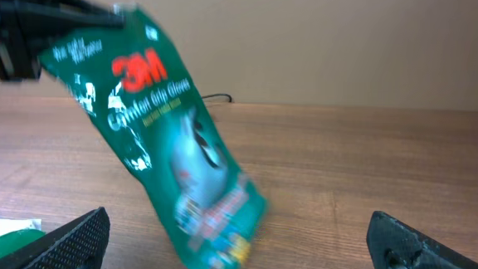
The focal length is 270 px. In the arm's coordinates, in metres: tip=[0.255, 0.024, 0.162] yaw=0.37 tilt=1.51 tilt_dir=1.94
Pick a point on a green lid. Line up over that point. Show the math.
Green lid: pixel (8, 246)
Going straight down, the gripper lands: below the picture
Error right in the picture ≈ -0.172 m
Error up in the picture ≈ 0.065 m
Picture right, in the arm's axes = (cos(yaw), sin(yaw)) = (cos(0.37), sin(0.37)) = (0.932, 0.362)
Picture up, in the arm's axes = (-sin(yaw), cos(yaw)) = (-0.362, 0.932)
Move = error right × picture right + error up × picture up = -0.172 × (0.932, 0.362) + 0.065 × (-0.362, 0.932) = (-0.184, -0.002) m
Goal = tip + move = (0.255, 0.024) + (-0.184, -0.002) = (0.071, 0.022) m
Length of the move = √((-0.184)² + (-0.002)²) = 0.184 m
Lined up to begin with (within 0.02 m)? 0.184 ≥ 0.02, so no
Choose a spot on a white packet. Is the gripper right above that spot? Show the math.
White packet: pixel (5, 223)
Going straight down, the gripper lands: below the picture
Error right in the picture ≈ -0.289 m
Error up in the picture ≈ 0.162 m
Picture right, in the arm's axes = (cos(yaw), sin(yaw)) = (cos(0.37), sin(0.37)) = (0.932, 0.362)
Picture up, in the arm's axes = (-sin(yaw), cos(yaw)) = (-0.362, 0.932)
Move = error right × picture right + error up × picture up = -0.289 × (0.932, 0.362) + 0.162 × (-0.362, 0.932) = (-0.328, 0.046) m
Goal = tip + move = (0.255, 0.024) + (-0.328, 0.046) = (-0.073, 0.070) m
Length of the move = √((-0.328)² + 0.046²) = 0.331 m
Lined up (within 0.02 m)? 0.331 ≥ 0.02, so no
